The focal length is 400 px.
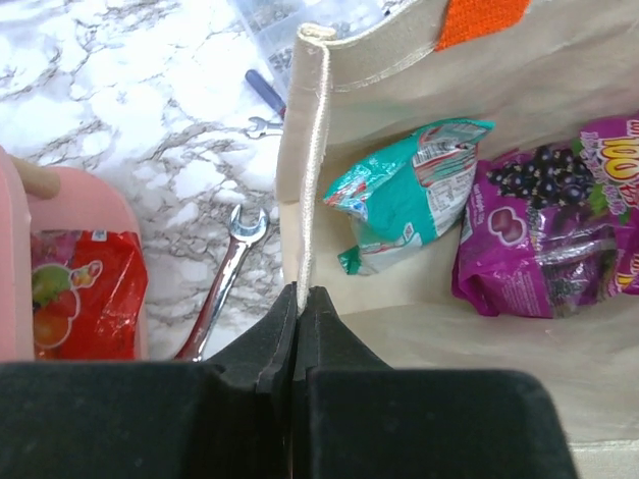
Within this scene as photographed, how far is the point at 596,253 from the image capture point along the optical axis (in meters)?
0.287

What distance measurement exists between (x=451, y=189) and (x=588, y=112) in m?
0.105

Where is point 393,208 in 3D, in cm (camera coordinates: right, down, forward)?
(5.4, -2.3, 29.1)

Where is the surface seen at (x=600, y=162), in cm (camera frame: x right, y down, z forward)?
(20.2, -5.5, 28.2)

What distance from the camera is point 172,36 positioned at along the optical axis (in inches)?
18.56

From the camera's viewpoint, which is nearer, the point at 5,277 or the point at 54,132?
the point at 5,277

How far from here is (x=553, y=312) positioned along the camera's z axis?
0.992 ft

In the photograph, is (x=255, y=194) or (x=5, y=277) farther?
(x=255, y=194)

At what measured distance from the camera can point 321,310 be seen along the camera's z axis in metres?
0.116

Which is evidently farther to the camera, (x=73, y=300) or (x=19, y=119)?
(x=19, y=119)

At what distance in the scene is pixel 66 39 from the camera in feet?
1.561

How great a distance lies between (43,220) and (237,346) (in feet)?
1.409

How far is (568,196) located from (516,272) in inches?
2.70

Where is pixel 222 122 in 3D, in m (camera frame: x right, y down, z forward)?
(-0.110, -0.133, 0.457)

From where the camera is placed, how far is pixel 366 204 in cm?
27.3

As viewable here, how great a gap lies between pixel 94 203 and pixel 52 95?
15.8 cm

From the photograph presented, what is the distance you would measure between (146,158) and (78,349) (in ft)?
0.720

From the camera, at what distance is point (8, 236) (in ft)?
0.824

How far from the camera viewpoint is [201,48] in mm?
468

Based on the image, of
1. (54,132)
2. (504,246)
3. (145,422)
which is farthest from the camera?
(54,132)

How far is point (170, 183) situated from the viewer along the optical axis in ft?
1.482

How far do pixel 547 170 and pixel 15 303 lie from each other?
38.1 centimetres

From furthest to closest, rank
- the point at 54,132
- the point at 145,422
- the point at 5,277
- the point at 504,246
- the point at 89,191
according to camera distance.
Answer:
1. the point at 54,132
2. the point at 89,191
3. the point at 504,246
4. the point at 5,277
5. the point at 145,422
